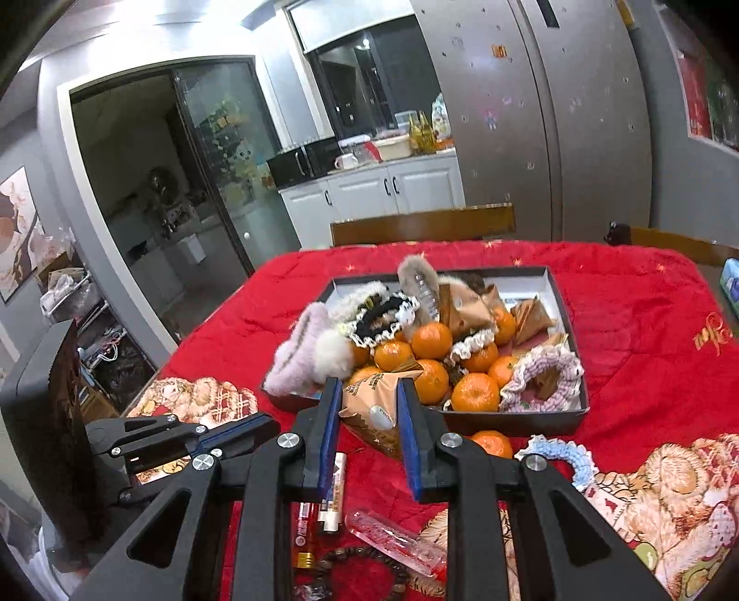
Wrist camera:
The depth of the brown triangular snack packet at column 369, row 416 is 0.116m.
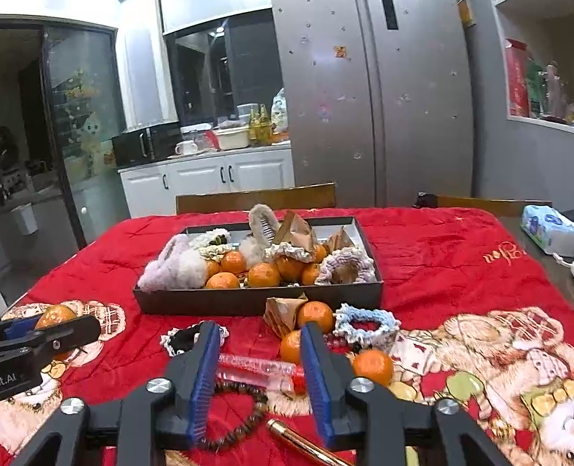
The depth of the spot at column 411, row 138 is 1.232m.
